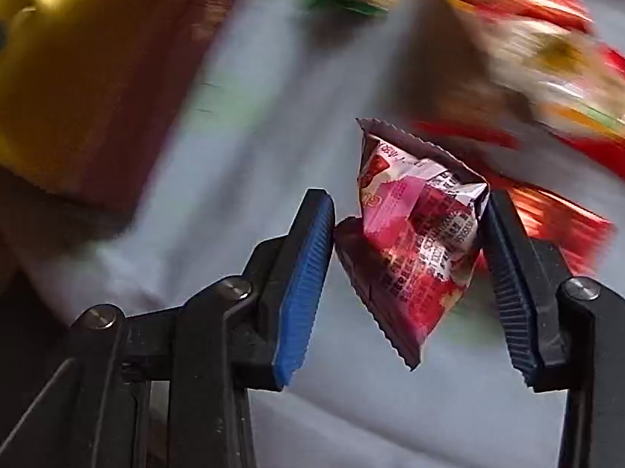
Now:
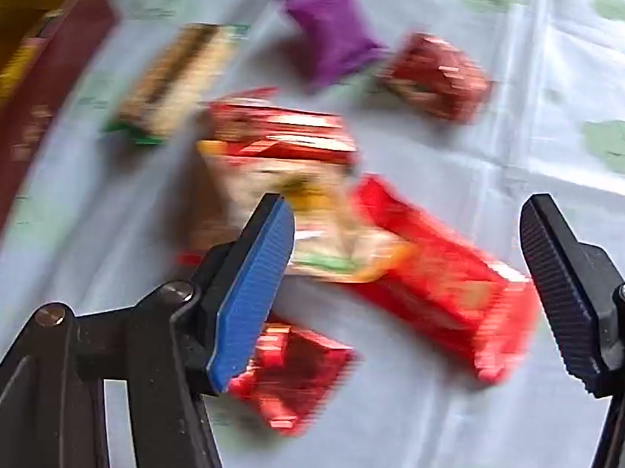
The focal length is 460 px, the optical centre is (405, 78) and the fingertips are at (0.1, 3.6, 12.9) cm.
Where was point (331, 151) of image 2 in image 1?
[575, 17]
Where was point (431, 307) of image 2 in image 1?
out of view
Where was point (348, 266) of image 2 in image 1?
[617, 124]
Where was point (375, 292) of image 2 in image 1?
[623, 160]
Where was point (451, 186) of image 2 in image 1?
out of view
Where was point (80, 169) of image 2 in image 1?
[275, 48]
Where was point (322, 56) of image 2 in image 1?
out of view
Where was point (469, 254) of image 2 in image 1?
out of view
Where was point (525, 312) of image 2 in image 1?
out of view
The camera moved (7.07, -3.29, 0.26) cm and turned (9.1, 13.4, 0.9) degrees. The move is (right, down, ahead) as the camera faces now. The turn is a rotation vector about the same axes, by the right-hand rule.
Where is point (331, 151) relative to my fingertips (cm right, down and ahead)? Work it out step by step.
Same point in image 1: (575, 17)
Lens distortion: too large to triangulate
Estimated depth ≈ 23.9 cm
Right of the camera ≈ -4.0 cm
Down from the camera ≈ 3.9 cm
From the fingertips = (right, down, depth) - fingertips = (-4.0, 3.9, 23.9) - (0.1, 3.6, 12.9) = (-4.1, 0.3, 11.0) cm
Between the fingers? no
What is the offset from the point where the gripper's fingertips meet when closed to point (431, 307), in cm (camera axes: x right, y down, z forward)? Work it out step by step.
Same point in image 1: out of view, so can't triangulate
Estimated depth ≈ 19.3 cm
Right of the camera ≈ 1.2 cm
Down from the camera ≈ 10.6 cm
From the fingertips = (right, down, depth) - fingertips = (1.2, 10.6, 19.3) - (0.1, 3.6, 12.9) = (1.1, 7.0, 6.4) cm
Between the fingers? no
